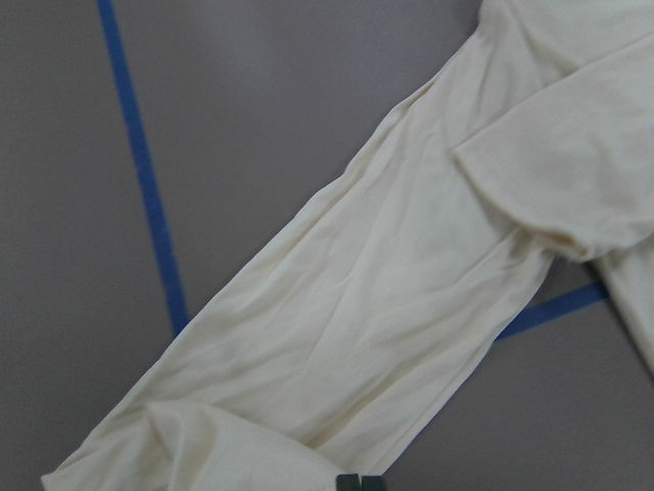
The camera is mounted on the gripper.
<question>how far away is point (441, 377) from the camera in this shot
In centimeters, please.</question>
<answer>The depth is 25.3 cm.</answer>
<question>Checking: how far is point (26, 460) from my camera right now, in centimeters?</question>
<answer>Somewhere near 25.3 cm.</answer>
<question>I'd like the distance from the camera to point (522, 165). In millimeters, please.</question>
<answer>284 mm, roughly.</answer>
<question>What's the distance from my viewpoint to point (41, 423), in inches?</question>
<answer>Estimated at 10.2 in.</answer>
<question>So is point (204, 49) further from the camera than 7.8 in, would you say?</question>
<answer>Yes.</answer>
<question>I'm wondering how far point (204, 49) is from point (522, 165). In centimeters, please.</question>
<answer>Somewhere around 22.4 cm.</answer>
